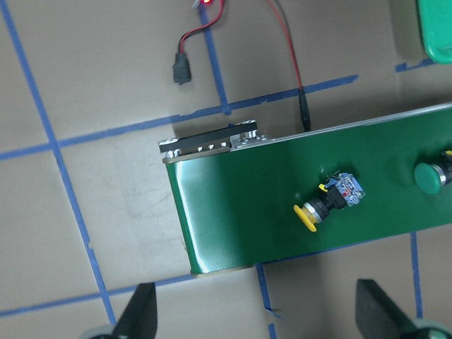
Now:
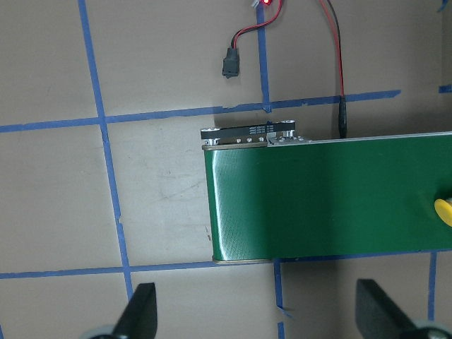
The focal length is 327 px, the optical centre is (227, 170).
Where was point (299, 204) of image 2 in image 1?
[271, 205]
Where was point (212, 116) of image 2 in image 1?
[171, 125]
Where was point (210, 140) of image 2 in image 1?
[169, 153]
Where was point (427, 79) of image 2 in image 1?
[383, 60]
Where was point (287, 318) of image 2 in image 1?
[276, 319]
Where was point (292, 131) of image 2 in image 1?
[254, 131]
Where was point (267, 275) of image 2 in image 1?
[250, 281]
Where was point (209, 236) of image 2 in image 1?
[185, 249]
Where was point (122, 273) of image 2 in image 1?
[100, 299]
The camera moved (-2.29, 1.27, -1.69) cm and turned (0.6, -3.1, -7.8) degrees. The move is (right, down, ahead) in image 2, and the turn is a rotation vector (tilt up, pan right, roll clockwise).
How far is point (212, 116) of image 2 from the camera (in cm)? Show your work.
In image 1: (171, 125)
Lens distortion: small
Corrected for the turn = (171, 125) rotated by (-0.6, 3.1, 7.8) degrees = (195, 123)
Shift in x = 195 - 212 = -17 px
Pixels from centre = 195 - 227 = -32 px
Depth = (focal length × move right - pixels from centre × move ahead) / shift = (327 × (-2.29) - (-32) × (-1.69)) / (-17) = (-748.83 - 54.08) / (-17) = -802.91 / (-17) = 47.2 cm
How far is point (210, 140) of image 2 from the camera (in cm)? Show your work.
In image 1: (169, 153)
Lens distortion: small
Corrected for the turn = (169, 153) rotated by (-0.6, 3.1, 7.8) degrees = (190, 150)
Shift in x = 190 - 210 = -20 px
Pixels from centre = 190 - 227 = -37 px
Depth = (focal length × move right - pixels from centre × move ahead) / shift = (327 × (-2.29) - (-37) × (-1.69)) / (-20) = (-748.83 - 62.53) / (-20) = -811.36 / (-20) = 40.6 cm
